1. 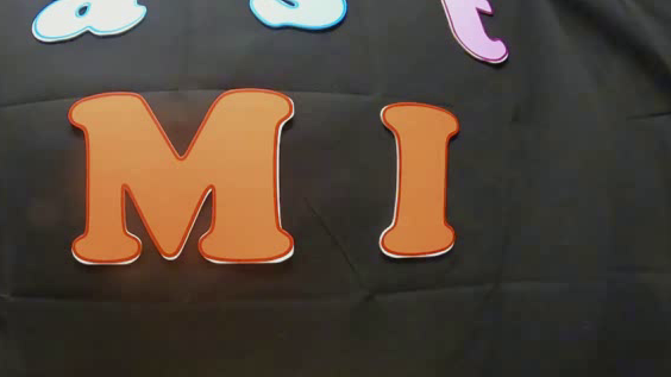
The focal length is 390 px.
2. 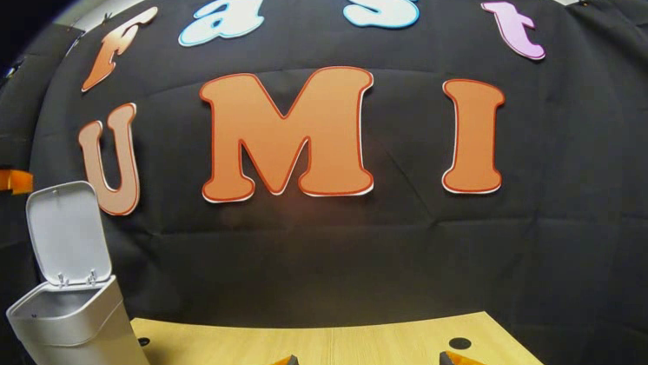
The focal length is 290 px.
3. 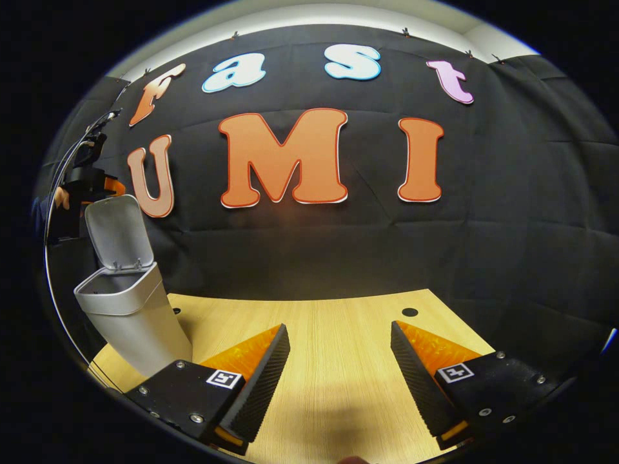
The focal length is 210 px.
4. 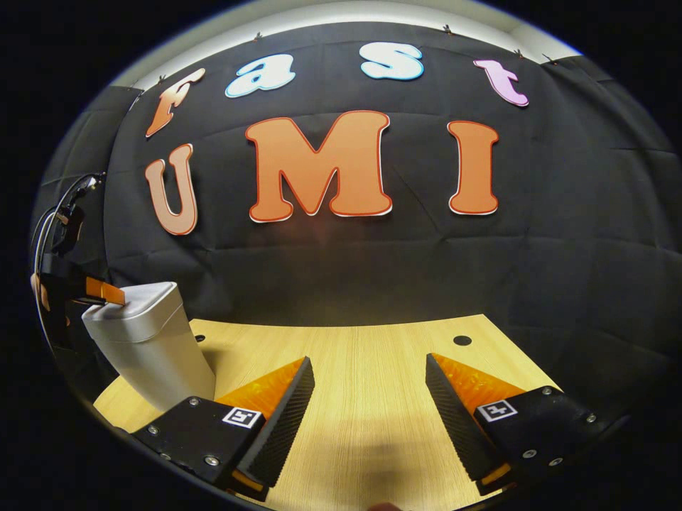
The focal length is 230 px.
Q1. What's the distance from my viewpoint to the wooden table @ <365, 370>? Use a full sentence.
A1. Relative to the camera, the wooden table @ <365, 370> sits at a depth of 47.8 centimetres.

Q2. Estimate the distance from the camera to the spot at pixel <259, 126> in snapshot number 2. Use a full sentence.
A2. The spot at pixel <259, 126> in snapshot number 2 sits 57.8 centimetres from the camera.

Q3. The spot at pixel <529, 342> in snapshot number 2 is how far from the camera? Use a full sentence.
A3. The range from the camera to the spot at pixel <529, 342> in snapshot number 2 is 55.4 centimetres.

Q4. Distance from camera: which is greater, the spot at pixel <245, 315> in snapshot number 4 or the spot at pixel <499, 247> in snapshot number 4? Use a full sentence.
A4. Between the spot at pixel <499, 247> in snapshot number 4 and the spot at pixel <245, 315> in snapshot number 4, the one that lies farther from the camera is the spot at pixel <245, 315> in snapshot number 4.

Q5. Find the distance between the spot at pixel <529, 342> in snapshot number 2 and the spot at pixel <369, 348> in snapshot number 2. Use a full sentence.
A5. The segment joining the spot at pixel <529, 342> in snapshot number 2 and the spot at pixel <369, 348> in snapshot number 2 has a length of 57.0 centimetres.

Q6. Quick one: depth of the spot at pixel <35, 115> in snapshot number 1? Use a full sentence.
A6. The distance from the camera to the spot at pixel <35, 115> in snapshot number 1 comes out to 50.2 centimetres.

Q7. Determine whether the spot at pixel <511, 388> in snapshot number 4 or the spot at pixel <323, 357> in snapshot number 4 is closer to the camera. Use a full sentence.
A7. Looking at the spot at pixel <511, 388> in snapshot number 4 and the spot at pixel <323, 357> in snapshot number 4, what sits nearer the lens is the spot at pixel <511, 388> in snapshot number 4.

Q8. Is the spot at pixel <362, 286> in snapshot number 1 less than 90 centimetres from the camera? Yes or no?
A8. Yes.

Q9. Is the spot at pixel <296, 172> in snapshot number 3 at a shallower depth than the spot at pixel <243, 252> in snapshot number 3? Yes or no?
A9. Yes.

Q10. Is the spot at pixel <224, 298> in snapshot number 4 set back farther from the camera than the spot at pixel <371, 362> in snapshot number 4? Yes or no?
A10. Yes.

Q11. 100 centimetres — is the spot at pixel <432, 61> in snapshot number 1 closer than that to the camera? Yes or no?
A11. Yes.

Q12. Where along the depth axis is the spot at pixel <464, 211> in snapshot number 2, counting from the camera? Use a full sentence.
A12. The estimated depth of the spot at pixel <464, 211> in snapshot number 2 from the camera is 58.4 centimetres.

